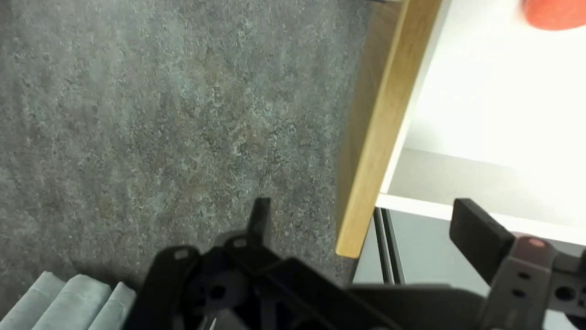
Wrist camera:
Operator: what depth is the spot at pixel (62,202) at
Robot: approx. 4.7 feet
Operator: what depth is the spot at pixel (273,208) at
Robot: approx. 4.3 feet
Operator: what depth is the spot at pixel (222,66) at
Robot: approx. 3.5 feet
Operator: what depth is the spot at pixel (435,260) at
Robot: approx. 2.0 feet
